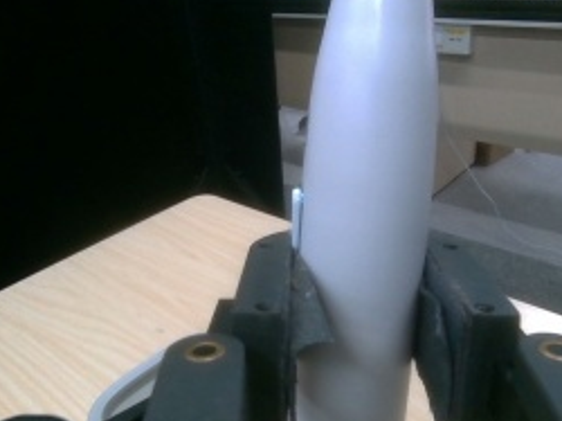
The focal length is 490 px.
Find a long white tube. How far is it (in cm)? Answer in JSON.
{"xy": [372, 120], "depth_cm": 8.6}
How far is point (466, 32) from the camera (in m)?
1.416
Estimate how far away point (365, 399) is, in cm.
9.3
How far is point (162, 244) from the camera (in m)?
0.541
